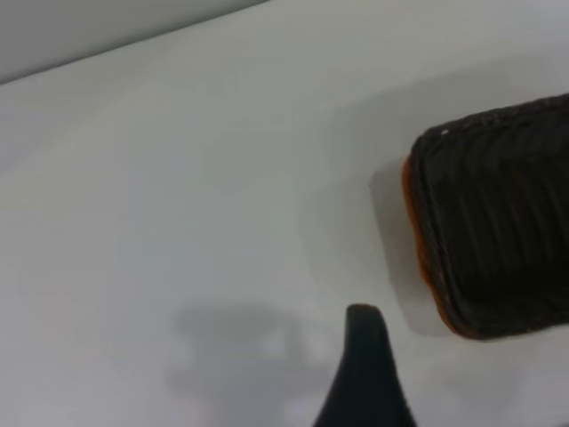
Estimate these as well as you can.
### I'd like the distance from the camera to the stacked baskets at 498,213. Answer in metres.
0.601 m

### What is the depth value of pixel 94,28 in metres?
0.635 m

### What depth does the camera see pixel 156,290 at in metres?
0.609 m

### Please tell me the depth of pixel 1,261 as seen from the camera. Answer in metres.
0.609 m

### Depth of pixel 148,277 from the viewer in metres?
0.611 m

